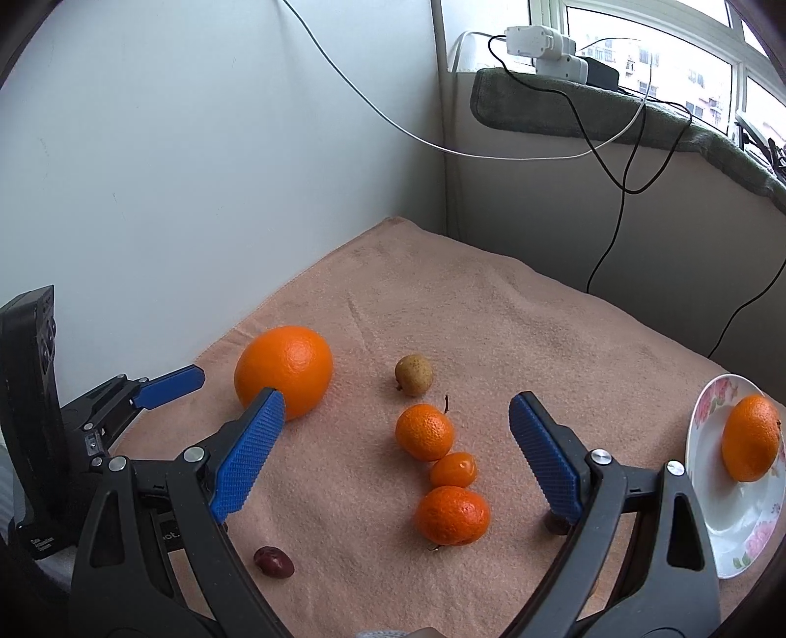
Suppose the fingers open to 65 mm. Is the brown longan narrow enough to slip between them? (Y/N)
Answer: Y
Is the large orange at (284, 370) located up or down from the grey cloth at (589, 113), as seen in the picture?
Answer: Down
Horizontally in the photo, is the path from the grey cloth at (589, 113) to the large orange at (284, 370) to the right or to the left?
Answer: Left
